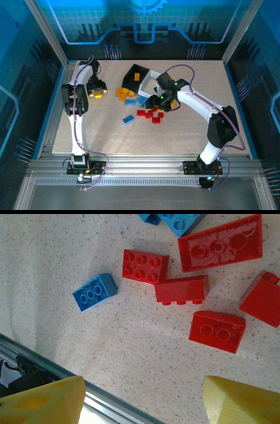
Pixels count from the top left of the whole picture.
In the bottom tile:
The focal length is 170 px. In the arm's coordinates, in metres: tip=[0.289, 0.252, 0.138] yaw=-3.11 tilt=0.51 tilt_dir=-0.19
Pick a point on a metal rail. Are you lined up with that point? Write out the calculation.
Metal rail: pixel (52, 367)
Going straight down, the gripper lands at: (190, 323)
Offset right in the picture: about -0.323 m
Offset up in the picture: about -0.181 m
Picture right, in the arm's axes = (cos(yaw), sin(yaw)) = (cos(-3.11), sin(-3.11)) = (-1.000, -0.032)
Picture up, in the arm's axes = (-sin(yaw), cos(yaw)) = (0.032, -1.000)
Move = offset right * picture right + offset up * picture up = -0.323 * (-1.000, -0.032) + (-0.181) * (0.032, -1.000) = (0.317, 0.191) m
New position = tip + move = (0.289, 0.252) + (0.317, 0.191) = (0.606, 0.443) m
Length of the move = sqrt(0.317^2 + 0.191^2) = 0.370 m
Lined up (within 0.02 m)? 0.370 >= 0.02, so no
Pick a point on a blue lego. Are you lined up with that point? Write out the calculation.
Blue lego: pixel (94, 291)
Going straight down, the gripper lands at: (190, 323)
Offset right in the picture: about -0.128 m
Offset up in the picture: about 0.023 m
Picture right, in the arm's axes = (cos(yaw), sin(yaw)) = (cos(-3.11), sin(-3.11)) = (-1.000, -0.032)
Picture up, in the arm's axes = (-sin(yaw), cos(yaw)) = (0.032, -1.000)
Move = offset right * picture right + offset up * picture up = -0.128 * (-1.000, -0.032) + 0.023 * (0.032, -1.000) = (0.129, -0.019) m
New position = tip + move = (0.289, 0.252) + (0.129, -0.019) = (0.418, 0.233) m
Length of the move = sqrt(0.129^2 + (-0.019)^2) = 0.130 m
Lined up (within 0.02 m)? 0.130 >= 0.02, so no
